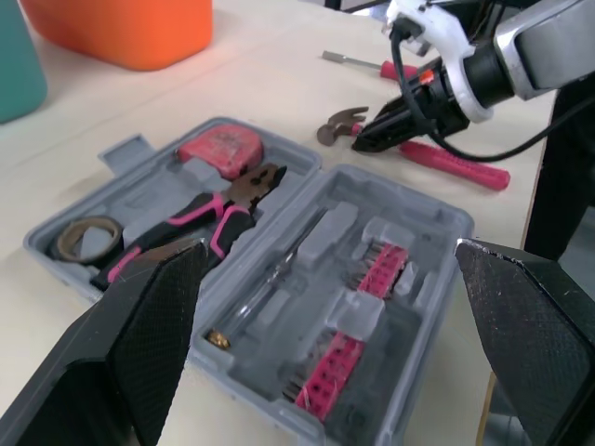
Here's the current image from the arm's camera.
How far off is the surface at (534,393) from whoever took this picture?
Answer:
2.8 inches
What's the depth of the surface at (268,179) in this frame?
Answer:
11.5 inches
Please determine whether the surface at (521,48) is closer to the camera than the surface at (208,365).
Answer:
no
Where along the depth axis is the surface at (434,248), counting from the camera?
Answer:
10.5 inches
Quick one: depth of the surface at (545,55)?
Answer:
9.8 inches
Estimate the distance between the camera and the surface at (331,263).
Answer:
9.8 inches
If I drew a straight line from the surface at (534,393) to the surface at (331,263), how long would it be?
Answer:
7.1 inches
